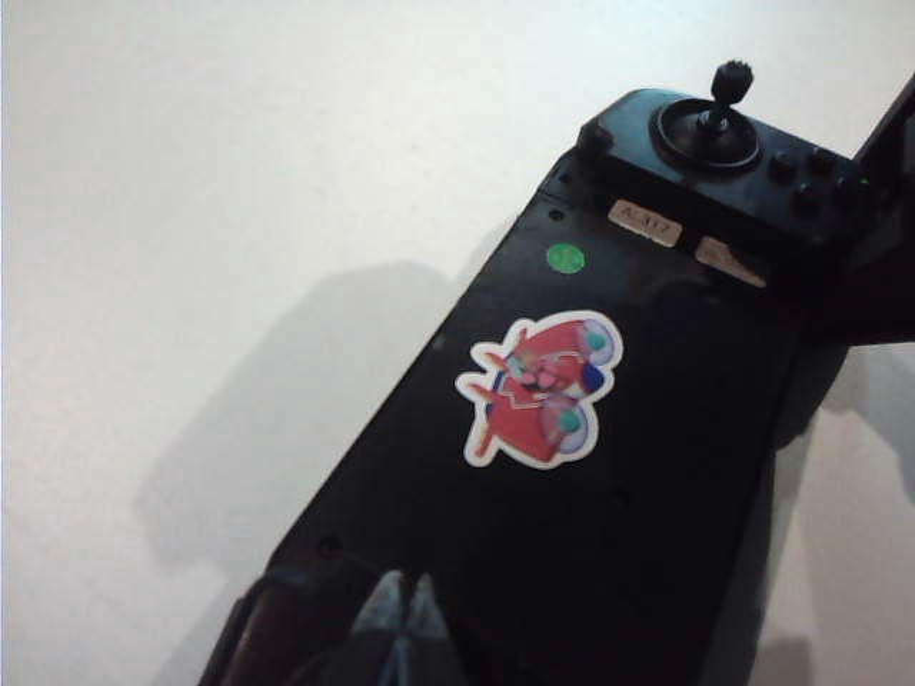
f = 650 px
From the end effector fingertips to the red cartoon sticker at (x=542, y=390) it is 64 millimetres.
